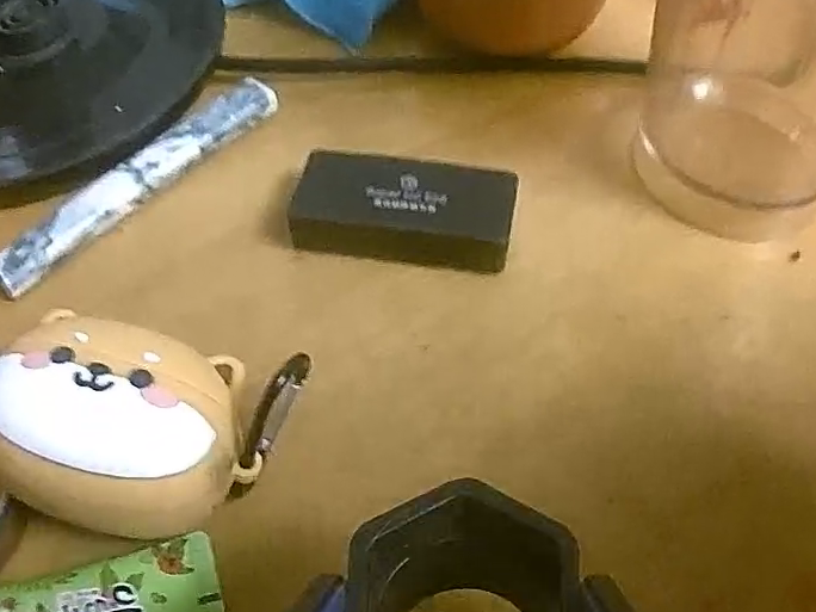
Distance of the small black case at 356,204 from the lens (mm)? 268 millimeters.
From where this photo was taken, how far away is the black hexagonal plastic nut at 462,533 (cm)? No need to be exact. 16 centimeters.
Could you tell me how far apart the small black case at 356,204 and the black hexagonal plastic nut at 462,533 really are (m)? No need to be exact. 0.14 meters.
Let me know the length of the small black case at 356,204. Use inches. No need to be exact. 3 inches.
